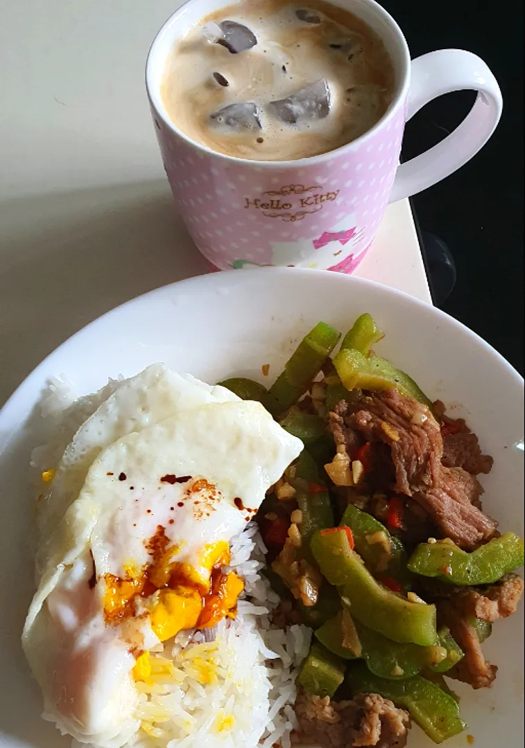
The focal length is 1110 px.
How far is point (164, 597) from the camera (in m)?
0.374
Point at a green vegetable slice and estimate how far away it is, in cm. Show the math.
Position in the image: (372, 593)
Endpoints: (311, 539), (433, 644)
Size in pixels = sqrt((433 - 311)^2 + (644 - 539)^2) = 161 px
Real size ≈ 5.7 cm
Depth = focal length * real size / size in pixels = 1110 * 5.7 / 161 = 39.3 cm
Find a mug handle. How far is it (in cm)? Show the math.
Position in the image: (467, 133)
Endpoints: (420, 192), (471, 52)
Size in pixels = sqrt((471 - 420)^2 + (192 - 52)^2) = 149 px
Real size ≈ 5.5 cm
Depth = focal length * real size / size in pixels = 1110 * 5.5 / 149 = 41.0 cm
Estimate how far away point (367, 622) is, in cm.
39.3
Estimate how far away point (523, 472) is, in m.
0.404
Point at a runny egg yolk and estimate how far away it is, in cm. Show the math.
Position in the image: (174, 593)
Endpoints: (105, 616), (234, 572)
Size in pixels = sqrt((234 - 105)^2 + (616 - 572)^2) = 136 px
Real size ≈ 4.6 cm
Depth = focal length * real size / size in pixels = 1110 * 4.6 / 136 = 37.5 cm
